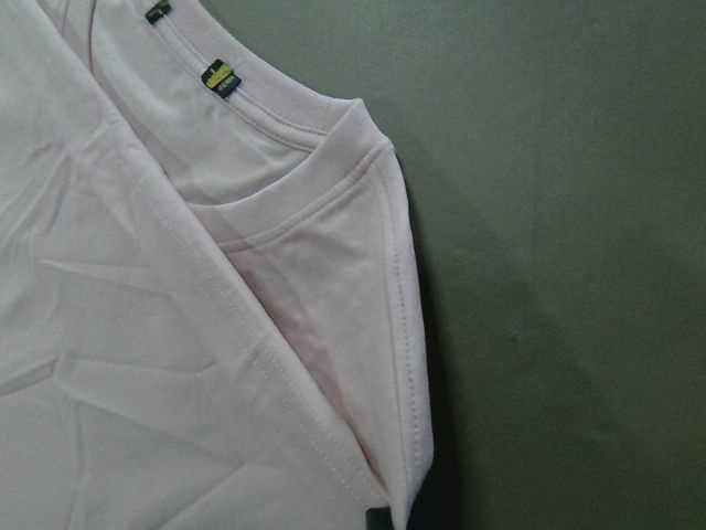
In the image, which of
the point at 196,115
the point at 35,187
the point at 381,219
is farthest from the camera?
the point at 35,187

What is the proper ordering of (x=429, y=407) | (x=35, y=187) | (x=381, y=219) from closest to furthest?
(x=429, y=407)
(x=381, y=219)
(x=35, y=187)

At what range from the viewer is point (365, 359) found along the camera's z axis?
0.190m

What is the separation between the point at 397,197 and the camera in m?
0.192

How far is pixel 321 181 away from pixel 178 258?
2.77 inches

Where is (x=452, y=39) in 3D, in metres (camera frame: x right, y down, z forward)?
(0.037, -0.084, 0.192)

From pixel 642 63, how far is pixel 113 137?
0.216 meters

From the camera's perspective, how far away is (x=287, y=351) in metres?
0.194

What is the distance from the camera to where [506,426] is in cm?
17.4

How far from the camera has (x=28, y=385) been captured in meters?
0.236

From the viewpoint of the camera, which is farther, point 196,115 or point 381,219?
point 196,115

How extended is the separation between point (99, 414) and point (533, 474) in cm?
17.9

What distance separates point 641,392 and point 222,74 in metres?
0.200

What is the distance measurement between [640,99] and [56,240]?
0.248 m

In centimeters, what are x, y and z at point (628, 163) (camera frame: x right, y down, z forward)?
(9.2, -3.3, 17.0)

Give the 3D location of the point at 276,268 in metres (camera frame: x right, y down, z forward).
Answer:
(-0.031, 0.002, 0.204)

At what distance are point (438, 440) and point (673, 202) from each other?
0.112 metres

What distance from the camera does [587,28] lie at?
0.178 meters

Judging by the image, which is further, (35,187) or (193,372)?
(35,187)

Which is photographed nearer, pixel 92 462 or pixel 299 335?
pixel 299 335

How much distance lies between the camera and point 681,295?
0.163 m

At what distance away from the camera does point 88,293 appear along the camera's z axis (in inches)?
9.05

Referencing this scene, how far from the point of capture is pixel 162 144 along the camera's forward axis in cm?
22.5
